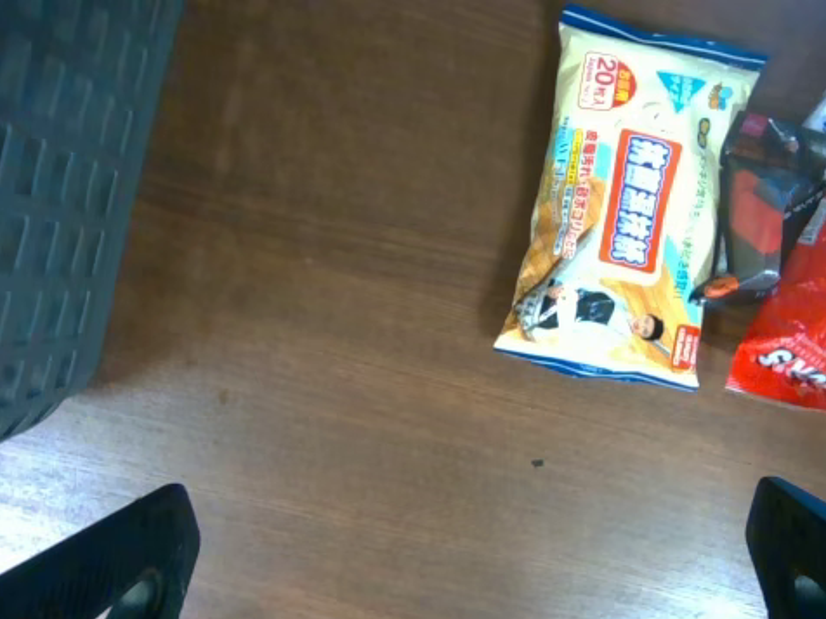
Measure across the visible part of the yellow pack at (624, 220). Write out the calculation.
Real size ≈ 22.2 cm
Opposite edges: (592, 375), (663, 35)
Size in the image = √((663 - 592)² + (375 - 35)²) = 347 px
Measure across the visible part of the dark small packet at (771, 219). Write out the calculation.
Real size ≈ 11.8 cm
Opposite edges: (747, 300), (800, 126)
Size in the image = √((800 - 747)² + (300 - 126)²) = 182 px
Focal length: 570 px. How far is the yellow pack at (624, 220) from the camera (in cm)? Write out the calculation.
Distance from the camera = focal length × real size / size in the image = 570 × 22.2 / 347 = 36.5 cm
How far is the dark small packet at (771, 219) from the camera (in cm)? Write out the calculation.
Distance from the camera = focal length × real size / size in the image = 570 × 11.8 / 182 = 37.0 cm
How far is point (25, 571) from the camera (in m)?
0.065
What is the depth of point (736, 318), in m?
0.387
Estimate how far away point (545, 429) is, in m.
0.384
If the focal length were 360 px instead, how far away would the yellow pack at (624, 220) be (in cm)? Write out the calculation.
Distance from the camera = focal length × real size / size in the image = 360 × 22.2 / 347 = 23.0 cm
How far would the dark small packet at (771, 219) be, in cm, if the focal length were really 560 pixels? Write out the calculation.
Distance from the camera = focal length × real size / size in the image = 560 × 11.8 / 182 = 36.3 cm
